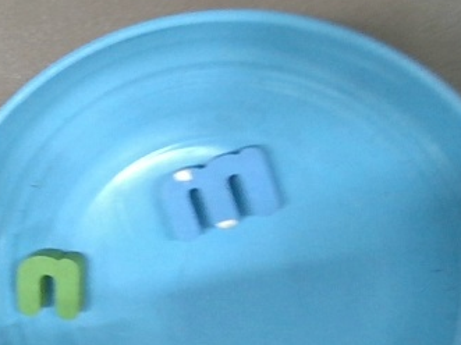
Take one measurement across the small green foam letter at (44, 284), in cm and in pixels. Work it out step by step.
True size ≈ 2.5 cm
Opposite edges: (17, 284), (84, 284)
Size in pixels = 84 - 17 = 67 px
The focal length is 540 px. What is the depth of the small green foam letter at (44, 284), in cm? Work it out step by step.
Distance from the camera = focal length × true size / size in pixels = 540 × 2.5 / 67 = 20.1 cm
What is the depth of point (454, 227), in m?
0.177
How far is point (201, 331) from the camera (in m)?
0.201
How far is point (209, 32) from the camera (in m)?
0.160
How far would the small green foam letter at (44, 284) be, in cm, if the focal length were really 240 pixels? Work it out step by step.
Distance from the camera = focal length × true size / size in pixels = 240 × 2.5 / 67 = 9.0 cm
